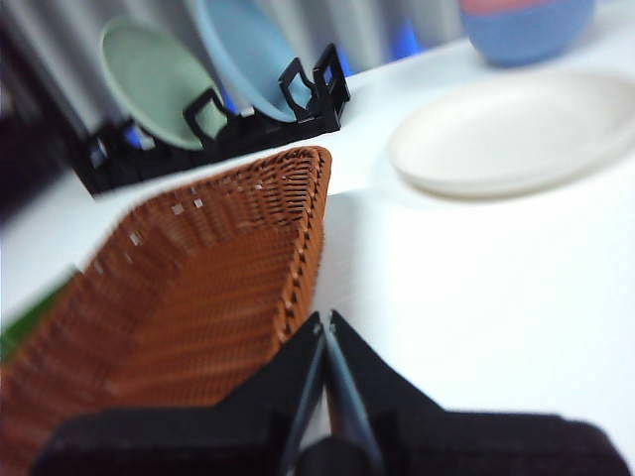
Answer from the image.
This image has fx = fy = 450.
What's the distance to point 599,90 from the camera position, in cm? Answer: 37.7 cm or so.
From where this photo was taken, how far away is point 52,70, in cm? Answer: Estimated at 81.9 cm.
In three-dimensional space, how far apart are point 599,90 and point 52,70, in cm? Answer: I get 87.2 cm.
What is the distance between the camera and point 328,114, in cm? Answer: Roughly 56.7 cm.
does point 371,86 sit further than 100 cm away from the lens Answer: Nope
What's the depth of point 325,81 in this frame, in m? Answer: Point 325,81 sits about 0.565 m away.
